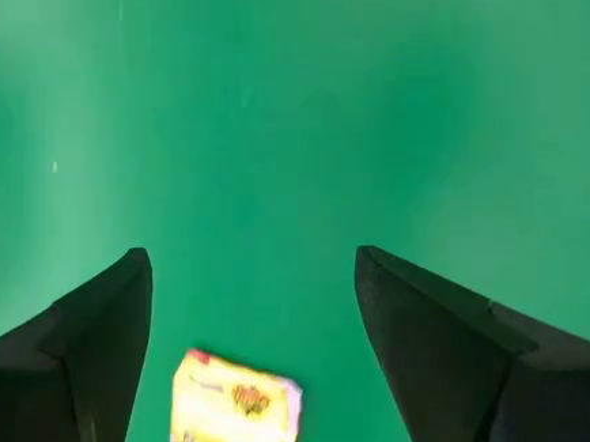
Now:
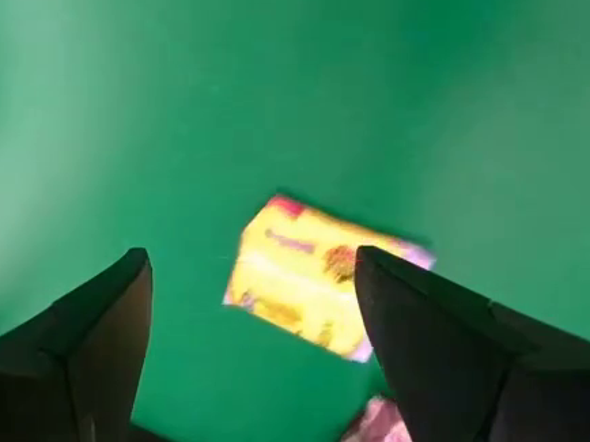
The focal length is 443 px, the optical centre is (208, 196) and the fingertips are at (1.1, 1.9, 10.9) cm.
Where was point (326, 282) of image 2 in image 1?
[238, 415]
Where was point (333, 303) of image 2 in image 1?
[246, 433]
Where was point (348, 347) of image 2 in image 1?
out of view
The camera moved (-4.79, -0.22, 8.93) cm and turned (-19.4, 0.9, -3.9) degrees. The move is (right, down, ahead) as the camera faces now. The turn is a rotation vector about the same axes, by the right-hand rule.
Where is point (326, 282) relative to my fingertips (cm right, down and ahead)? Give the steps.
In image 1: (238, 415)
Lens distortion: small
With the camera's turn undone = (238, 415) rotated by (19.4, -0.9, 3.9) degrees = (220, 251)
Parallax in x = 220 − 326 = -106 px
Pixels from centre = 220 − 208 = 12 px
Depth = (focal length × move right − pixels from centre × move ahead) ÷ parallax = (443 × (-4.79) − 12 × 8.93) ÷ (-106) = (-2121.97 − 107.16) ÷ (-106) = -2229.13 ÷ (-106) = 21.0 cm
Right of the camera = (x − centre x) × depth ÷ focal length = (326 − 208) × 21.0 ÷ 443 = 5.6 cm
Down from the camera = (y − centre y) × depth ÷ focal length = (282 − 196) × 21.0 ÷ 443 = 4.1 cm
Offset = (right, down, depth) − fingertips = (5.6, 4.1, 21.0) − (1.1, 1.9, 10.9) = (4.5, 2.2, 10.1) cm
Would closing now pinch that exact spot? no
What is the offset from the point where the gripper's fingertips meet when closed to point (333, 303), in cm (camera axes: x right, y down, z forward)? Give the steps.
In image 1: (246, 433)
Lens distortion: small
With the camera's turn undone = (246, 433) rotated by (19.4, -0.9, 3.9) degrees = (226, 266)
Parallax in x = 226 − 333 = -107 px
Pixels from centre = 226 − 208 = 18 px
Depth = (focal length × move right − pixels from centre × move ahead) ÷ parallax = (443 × (-4.79) − 18 × 8.93) ÷ (-107) = (-2121.97 − 160.74) ÷ (-107) = -2282.71 ÷ (-107) = 21.3 cm
Right of the camera = (x − centre x) × depth ÷ focal length = (333 − 208) × 21.3 ÷ 443 = 6.0 cm
Down from the camera = (y − centre y) × depth ÷ focal length = (303 − 196) × 21.3 ÷ 443 = 5.1 cm
Offset = (right, down, depth) − fingertips = (6.0, 5.1, 21.3) − (1.1, 1.9, 10.9) = (4.9, 3.2, 10.4) cm
Would closing now pinch that exact spot? no
